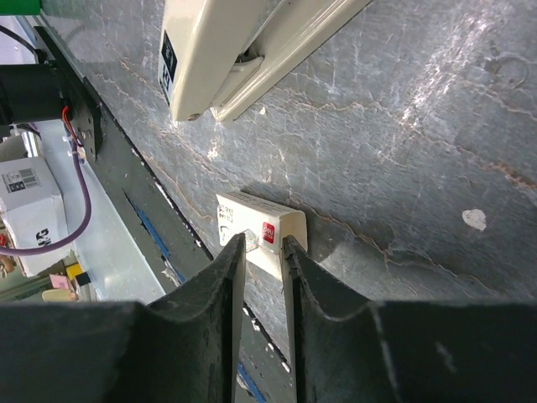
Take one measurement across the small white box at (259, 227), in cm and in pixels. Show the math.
Real span ≈ 3.2 cm
Endpoints: (249, 261), (268, 201)
Span in the image = √((268 − 249)² + (261 − 201)²) = 63 px
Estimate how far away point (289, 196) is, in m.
0.159
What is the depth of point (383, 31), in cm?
10.4
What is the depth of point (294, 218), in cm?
14.7
